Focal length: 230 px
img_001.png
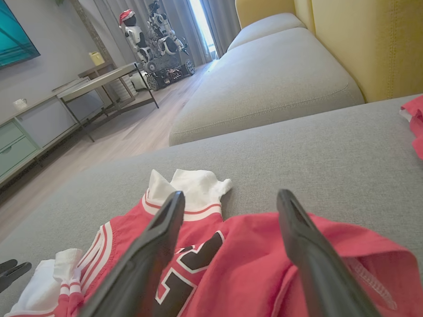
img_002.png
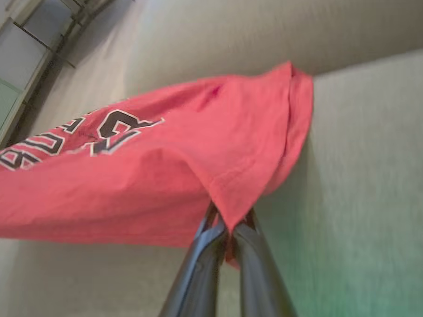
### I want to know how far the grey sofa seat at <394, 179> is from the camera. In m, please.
0.11

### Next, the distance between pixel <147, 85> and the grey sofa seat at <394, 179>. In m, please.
0.40

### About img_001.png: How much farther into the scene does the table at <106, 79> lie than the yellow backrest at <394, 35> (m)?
1.66

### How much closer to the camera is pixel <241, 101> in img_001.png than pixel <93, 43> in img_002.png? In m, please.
1.30

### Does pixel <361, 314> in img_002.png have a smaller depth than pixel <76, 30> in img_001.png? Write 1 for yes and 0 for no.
1

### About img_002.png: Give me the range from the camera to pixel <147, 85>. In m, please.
0.42

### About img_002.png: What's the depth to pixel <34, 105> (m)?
2.22

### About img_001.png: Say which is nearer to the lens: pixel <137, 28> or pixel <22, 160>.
pixel <22, 160>

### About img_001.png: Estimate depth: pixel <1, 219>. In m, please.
1.59

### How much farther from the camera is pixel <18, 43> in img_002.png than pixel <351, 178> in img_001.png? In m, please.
1.72

